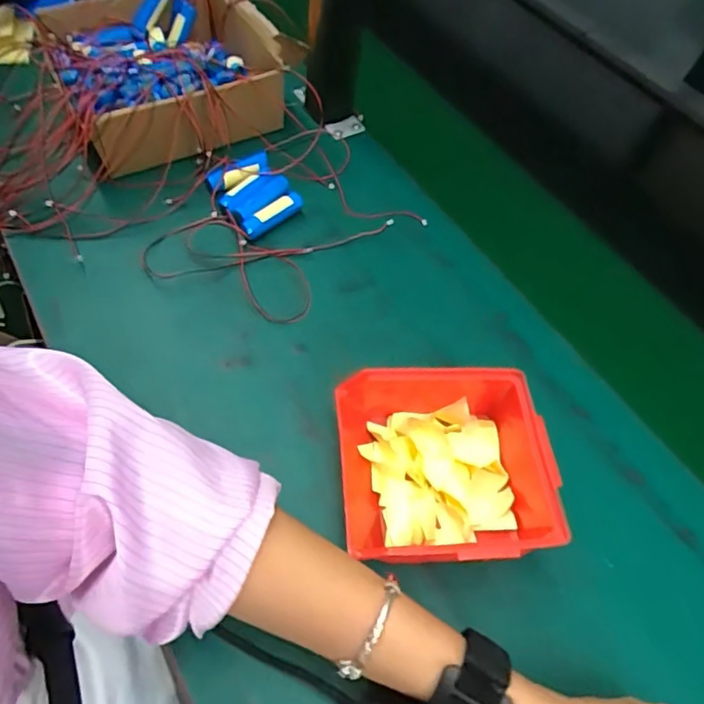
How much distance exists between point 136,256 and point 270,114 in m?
0.222

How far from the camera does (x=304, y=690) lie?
1.116 ft

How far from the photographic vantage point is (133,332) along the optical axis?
467 mm

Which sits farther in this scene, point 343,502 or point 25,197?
point 25,197

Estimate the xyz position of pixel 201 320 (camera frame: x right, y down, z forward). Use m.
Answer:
(-0.129, -0.027, 0.463)

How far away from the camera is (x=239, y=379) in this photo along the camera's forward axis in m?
0.441

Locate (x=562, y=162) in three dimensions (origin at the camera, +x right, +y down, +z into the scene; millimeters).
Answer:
(542, -491, 1439)

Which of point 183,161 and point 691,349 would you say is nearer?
point 183,161

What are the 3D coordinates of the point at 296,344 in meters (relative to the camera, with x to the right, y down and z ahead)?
(-0.048, -0.006, 0.466)

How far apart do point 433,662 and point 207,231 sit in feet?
1.270

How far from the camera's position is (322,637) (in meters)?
0.286

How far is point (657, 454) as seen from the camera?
1.446 feet

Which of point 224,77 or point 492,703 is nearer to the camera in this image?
point 492,703

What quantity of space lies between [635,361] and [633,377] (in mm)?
24

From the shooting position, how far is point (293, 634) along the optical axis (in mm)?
293

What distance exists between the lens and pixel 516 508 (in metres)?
0.400

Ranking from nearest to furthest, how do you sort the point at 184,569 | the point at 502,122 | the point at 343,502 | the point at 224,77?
the point at 184,569
the point at 343,502
the point at 224,77
the point at 502,122

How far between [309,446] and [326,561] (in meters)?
0.143

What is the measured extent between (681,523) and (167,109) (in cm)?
54.4

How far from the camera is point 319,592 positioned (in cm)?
27.9

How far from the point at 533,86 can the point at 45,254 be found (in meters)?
1.149

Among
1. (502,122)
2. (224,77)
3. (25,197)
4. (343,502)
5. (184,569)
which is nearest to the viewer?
(184,569)

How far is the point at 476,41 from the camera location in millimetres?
1112
